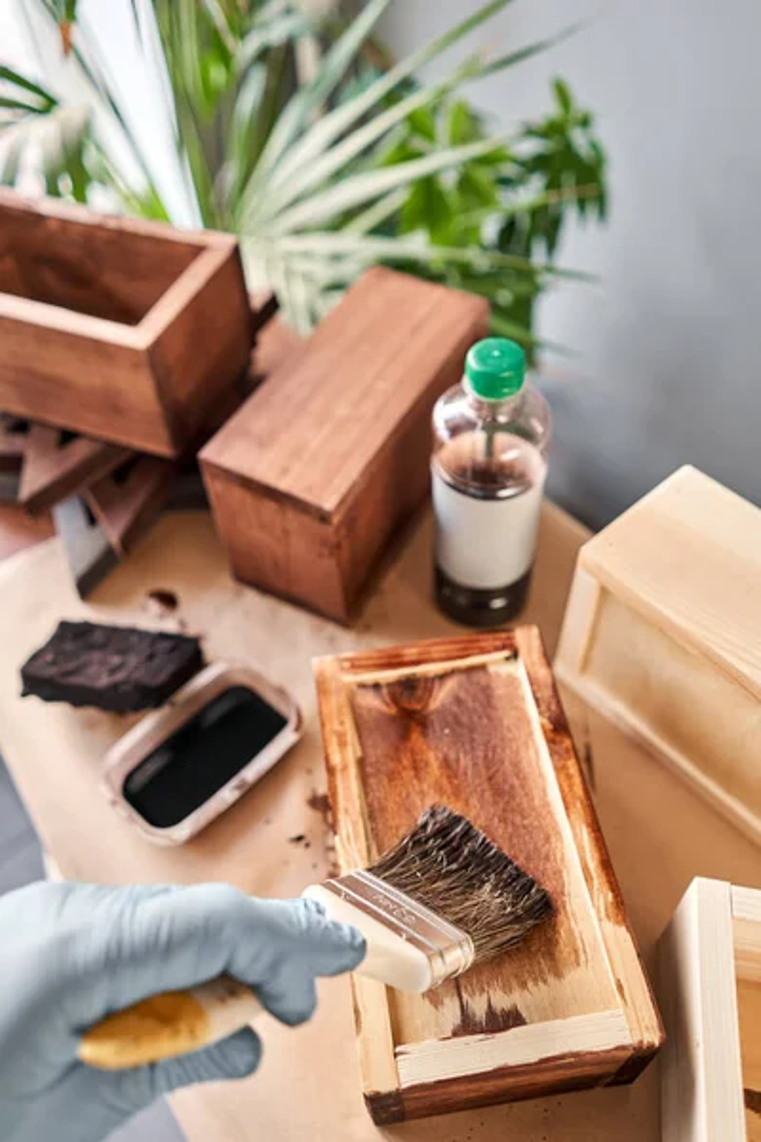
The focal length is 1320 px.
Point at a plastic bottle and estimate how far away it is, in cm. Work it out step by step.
Pixel: (489, 486)
Edge pixels: (478, 623), (497, 337)
Size in the image = √((497 - 478)² + (623 - 337)²) = 287 px
True size ≈ 15.6 cm
Distance from the camera = focal length · true size / size in the image = 1320 · 15.6 / 287 = 71.7 cm
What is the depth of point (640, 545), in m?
0.661
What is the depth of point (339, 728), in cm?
66.5
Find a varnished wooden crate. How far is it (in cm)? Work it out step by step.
Pixel: (537, 821)
Edge pixels: (430, 642), (537, 1095)
Size in the image = √((537 - 430)² + (1095 - 642)²) = 465 px
True size ≈ 22.0 cm
Distance from the camera = focal length · true size / size in the image = 1320 · 22.0 / 465 = 62.5 cm
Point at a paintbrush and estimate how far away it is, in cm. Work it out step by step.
Pixel: (394, 920)
Edge pixels: (82, 1061), (520, 870)
Size in the image = √((520 - 82)² + (1061 - 870)²) = 478 px
True size ≈ 20.1 cm
Distance from the camera = focal length · true size / size in the image = 1320 · 20.1 / 478 = 55.5 cm
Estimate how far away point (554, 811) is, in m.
0.636
